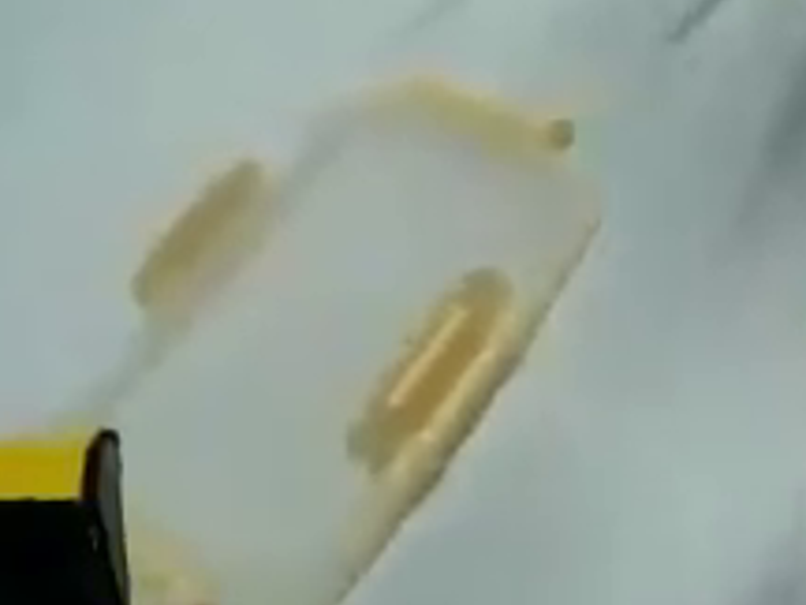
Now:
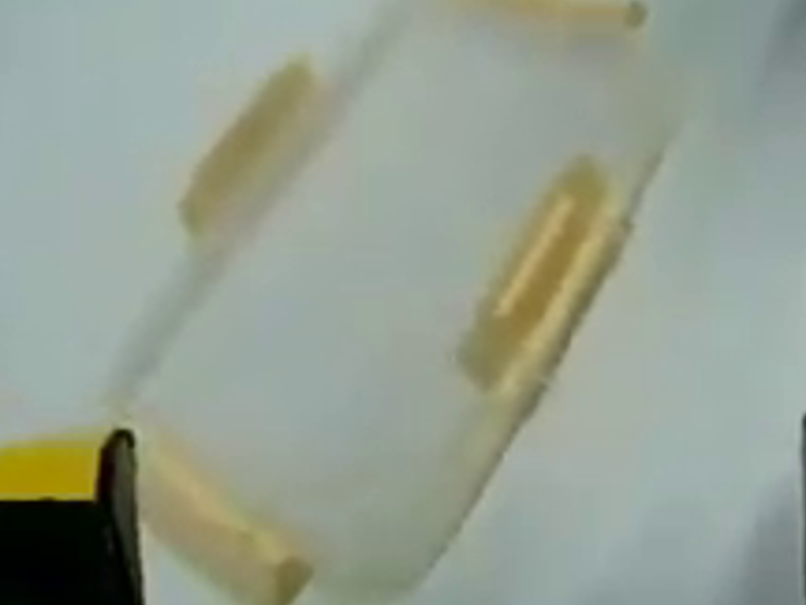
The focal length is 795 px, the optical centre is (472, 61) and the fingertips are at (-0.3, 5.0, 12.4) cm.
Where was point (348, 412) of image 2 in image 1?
[263, 483]
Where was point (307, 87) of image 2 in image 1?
[256, 186]
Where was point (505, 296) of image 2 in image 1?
[395, 394]
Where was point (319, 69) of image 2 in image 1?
[268, 169]
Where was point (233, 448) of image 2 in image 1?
[162, 503]
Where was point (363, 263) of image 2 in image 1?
[289, 350]
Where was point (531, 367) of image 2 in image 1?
[423, 457]
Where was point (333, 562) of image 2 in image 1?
out of view
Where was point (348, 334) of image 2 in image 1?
[269, 413]
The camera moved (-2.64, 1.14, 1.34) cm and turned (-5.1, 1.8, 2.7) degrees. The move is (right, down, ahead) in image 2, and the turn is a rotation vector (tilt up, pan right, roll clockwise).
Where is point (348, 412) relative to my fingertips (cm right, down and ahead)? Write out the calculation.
Match in image 1: (263, 483)
Lens distortion: too large to triangulate
Estimated depth ≈ 18.4 cm
Right of the camera ≈ -3.1 cm
Down from the camera ≈ 8.8 cm
From the fingertips = (right, down, depth) - fingertips = (-3.1, 8.8, 18.4) - (-0.3, 5.0, 12.4) = (-2.8, 3.8, 6.0) cm
Would closing now pinch that exact spot? no
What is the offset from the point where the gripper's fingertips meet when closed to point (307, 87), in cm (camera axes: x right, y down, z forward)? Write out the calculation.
Match in image 1: (256, 186)
Lens distortion: too large to triangulate
Estimated depth ≈ 23.2 cm
Right of the camera = (x - centre x) × depth / focal length = (307 - 472) × 23.2 / 795 = -4.8 cm
Down from the camera = (y - centre y) × depth / focal length = (87 - 61) × 23.2 / 795 = 0.8 cm
From the fingertips = (right, down, depth) - fingertips = (-4.8, 0.8, 23.2) - (-0.3, 5.0, 12.4) = (-4.5, -4.2, 10.8) cm
Would closing now pinch that exact spot? no
